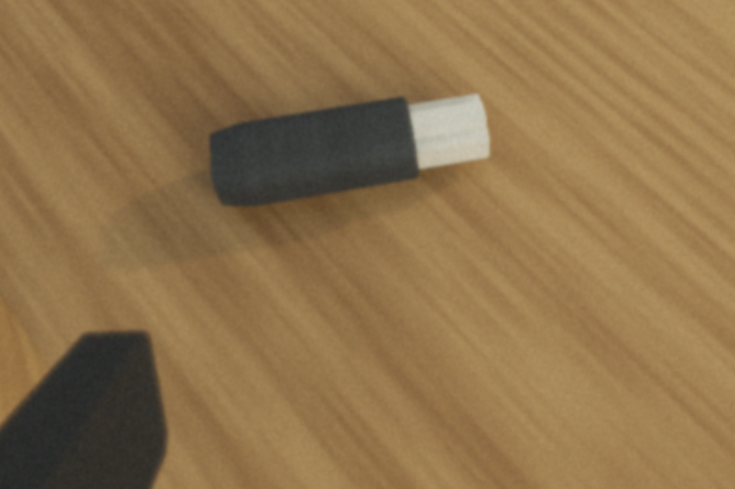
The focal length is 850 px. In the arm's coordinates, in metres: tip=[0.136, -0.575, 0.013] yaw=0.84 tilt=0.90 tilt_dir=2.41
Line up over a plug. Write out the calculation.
Plug: pixel (342, 148)
Where the gripper would land, going straight down: (462, 472)
Offset right in the image ≈ -0.022 m
Offset up in the image ≈ 0.059 m
Image right, in the arm's axes = (cos(yaw), sin(yaw)) = (cos(0.84), sin(0.84)) = (0.667, 0.745)
Image up, in the arm's axes = (-sin(yaw), cos(yaw)) = (-0.745, 0.667)
Move = offset right × image right + offset up × image up = -0.022 × (0.667, 0.745) + 0.059 × (-0.745, 0.667) = (-0.059, 0.023) m
New position = tip + move = (0.136, -0.575) + (-0.059, 0.023) = (0.077, -0.552) m
Distance to move = √((-0.059)² + 0.023²) = 0.063 m
Lined up before the move (within 0.02 m)? 0.063 ≥ 0.02, so no
